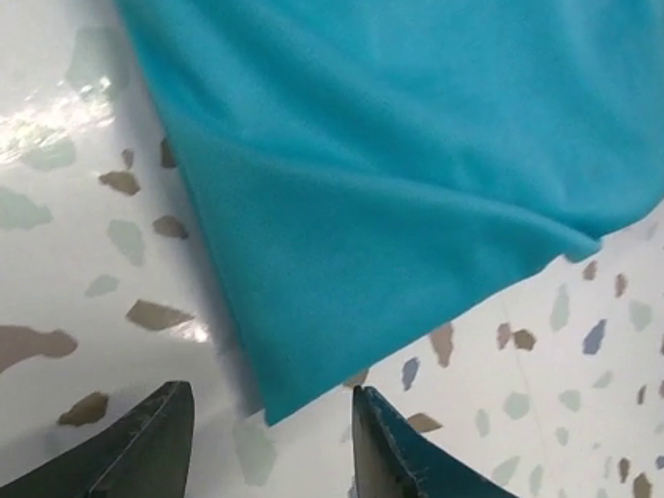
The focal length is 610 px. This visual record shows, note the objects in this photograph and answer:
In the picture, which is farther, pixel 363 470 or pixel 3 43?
pixel 3 43

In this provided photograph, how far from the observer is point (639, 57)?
243 millimetres

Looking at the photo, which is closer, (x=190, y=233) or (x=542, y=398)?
(x=190, y=233)

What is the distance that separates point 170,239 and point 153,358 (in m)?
0.033

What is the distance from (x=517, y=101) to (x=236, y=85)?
10.3 centimetres

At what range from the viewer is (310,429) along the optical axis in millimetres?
192

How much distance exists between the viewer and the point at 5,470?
14.3 cm

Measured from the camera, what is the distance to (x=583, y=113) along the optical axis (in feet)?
0.749

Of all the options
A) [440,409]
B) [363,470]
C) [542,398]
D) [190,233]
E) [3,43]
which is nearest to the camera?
[363,470]

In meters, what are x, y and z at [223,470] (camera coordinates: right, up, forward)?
(-0.032, -0.065, 0.175)

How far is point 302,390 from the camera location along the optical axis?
0.176 meters

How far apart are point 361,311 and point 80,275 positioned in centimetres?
7.9

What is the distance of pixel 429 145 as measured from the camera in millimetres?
181

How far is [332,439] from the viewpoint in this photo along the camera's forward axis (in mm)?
197

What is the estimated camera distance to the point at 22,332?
14.6cm

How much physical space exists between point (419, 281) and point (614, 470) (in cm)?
17.2

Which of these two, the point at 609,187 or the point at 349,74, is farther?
the point at 609,187

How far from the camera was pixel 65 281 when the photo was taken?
0.500 feet

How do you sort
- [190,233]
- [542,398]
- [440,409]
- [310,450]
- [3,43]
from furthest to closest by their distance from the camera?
[542,398]
[440,409]
[310,450]
[190,233]
[3,43]

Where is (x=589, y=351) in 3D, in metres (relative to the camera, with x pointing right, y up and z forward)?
(0.115, -0.046, 0.274)

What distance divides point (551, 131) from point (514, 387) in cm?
10.0

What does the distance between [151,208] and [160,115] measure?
26 millimetres

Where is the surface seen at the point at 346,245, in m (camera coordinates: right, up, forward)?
(0.004, 0.001, 0.174)
